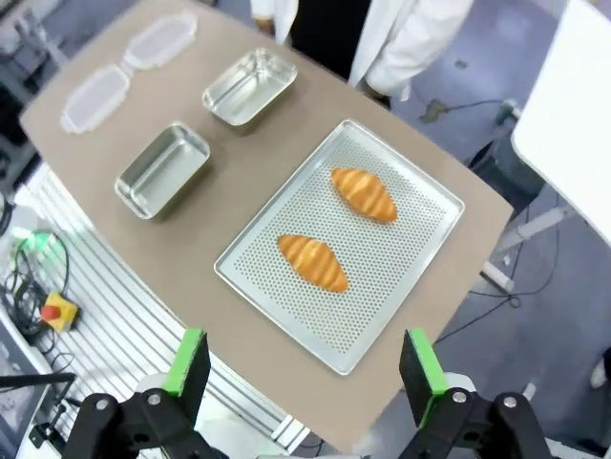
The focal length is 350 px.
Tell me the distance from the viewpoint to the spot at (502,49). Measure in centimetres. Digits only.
190
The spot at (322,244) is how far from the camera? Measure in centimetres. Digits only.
59
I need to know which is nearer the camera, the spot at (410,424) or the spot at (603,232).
spot at (603,232)
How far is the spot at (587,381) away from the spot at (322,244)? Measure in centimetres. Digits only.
188
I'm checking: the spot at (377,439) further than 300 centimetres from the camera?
No.
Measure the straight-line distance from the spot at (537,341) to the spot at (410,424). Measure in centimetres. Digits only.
77
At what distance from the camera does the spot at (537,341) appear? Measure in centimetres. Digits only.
141
